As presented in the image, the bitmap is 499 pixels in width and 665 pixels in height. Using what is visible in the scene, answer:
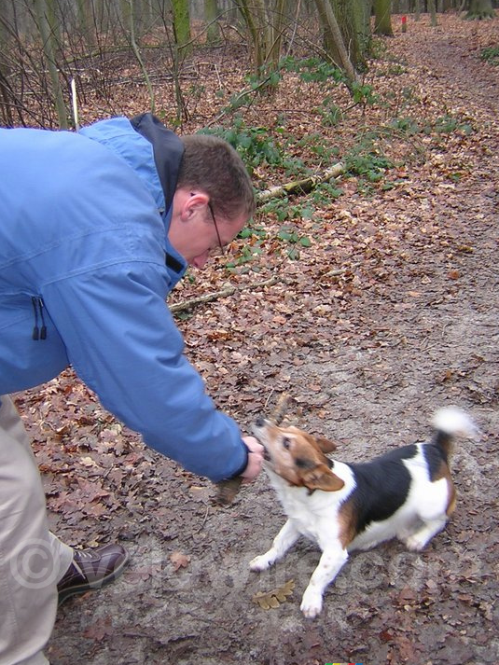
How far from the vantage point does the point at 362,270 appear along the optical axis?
7.14 metres

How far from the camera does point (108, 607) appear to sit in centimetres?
314

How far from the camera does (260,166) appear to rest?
405 inches

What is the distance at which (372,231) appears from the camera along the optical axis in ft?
27.0

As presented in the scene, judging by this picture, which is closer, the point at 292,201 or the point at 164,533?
the point at 164,533

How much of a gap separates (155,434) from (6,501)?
72 cm

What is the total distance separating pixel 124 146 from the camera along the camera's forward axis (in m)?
2.10

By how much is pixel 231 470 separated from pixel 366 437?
224 cm

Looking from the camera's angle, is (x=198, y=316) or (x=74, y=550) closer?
(x=74, y=550)

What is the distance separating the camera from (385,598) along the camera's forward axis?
10.00 ft

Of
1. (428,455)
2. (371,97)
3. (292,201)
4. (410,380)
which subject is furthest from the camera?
(371,97)

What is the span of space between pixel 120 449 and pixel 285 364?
1762 mm

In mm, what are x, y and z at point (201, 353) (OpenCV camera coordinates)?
(-471, 204, 5700)

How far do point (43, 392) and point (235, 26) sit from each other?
12.1 m

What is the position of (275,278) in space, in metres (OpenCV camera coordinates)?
(0.32, -0.66, 7.10)

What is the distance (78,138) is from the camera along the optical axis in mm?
2055

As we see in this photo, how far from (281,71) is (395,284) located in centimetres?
889

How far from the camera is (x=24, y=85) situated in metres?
10.2

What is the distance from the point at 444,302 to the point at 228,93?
8645 mm

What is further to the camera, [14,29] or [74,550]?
[14,29]

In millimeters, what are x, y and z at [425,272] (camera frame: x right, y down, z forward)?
(2115, -715, 6927)

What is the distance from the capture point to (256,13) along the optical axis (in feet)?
40.6

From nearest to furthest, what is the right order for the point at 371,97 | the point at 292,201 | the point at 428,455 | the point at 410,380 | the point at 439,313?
the point at 428,455
the point at 410,380
the point at 439,313
the point at 292,201
the point at 371,97
